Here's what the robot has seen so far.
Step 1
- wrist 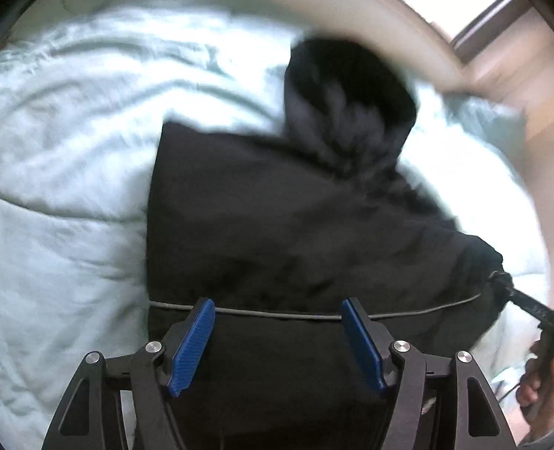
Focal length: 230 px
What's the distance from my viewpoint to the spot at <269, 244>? 7.6 inches
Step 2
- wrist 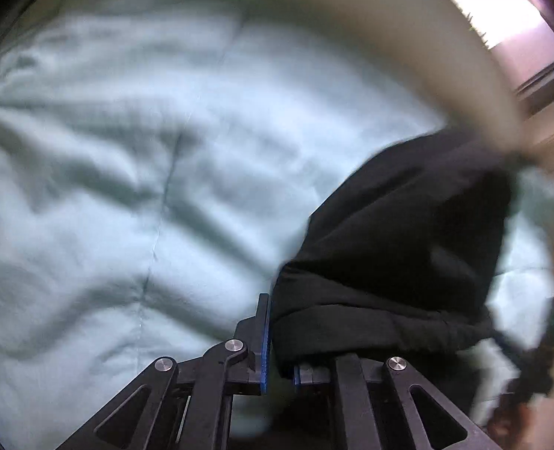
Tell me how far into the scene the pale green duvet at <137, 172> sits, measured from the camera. 3.7 inches
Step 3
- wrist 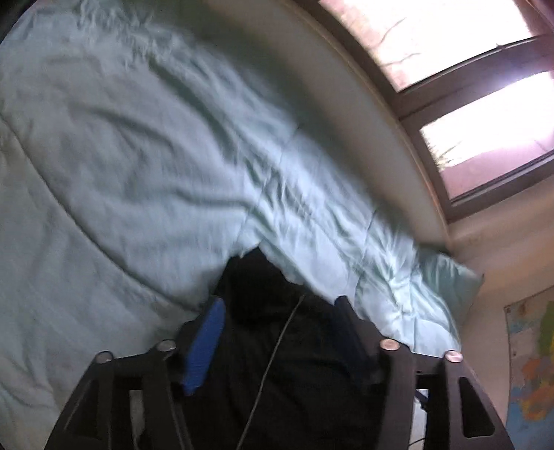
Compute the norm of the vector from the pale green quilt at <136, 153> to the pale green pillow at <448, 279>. 44.9 inches
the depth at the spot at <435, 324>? 26.9 inches
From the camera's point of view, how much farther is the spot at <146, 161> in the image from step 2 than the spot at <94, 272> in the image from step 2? 0.8 inches
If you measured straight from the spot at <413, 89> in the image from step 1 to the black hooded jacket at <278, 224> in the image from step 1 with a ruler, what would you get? 25.4 inches
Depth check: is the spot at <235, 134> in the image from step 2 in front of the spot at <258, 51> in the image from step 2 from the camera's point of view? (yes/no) yes
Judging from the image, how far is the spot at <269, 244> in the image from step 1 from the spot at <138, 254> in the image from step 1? 4.3 inches
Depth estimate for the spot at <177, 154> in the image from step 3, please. 12.6 inches
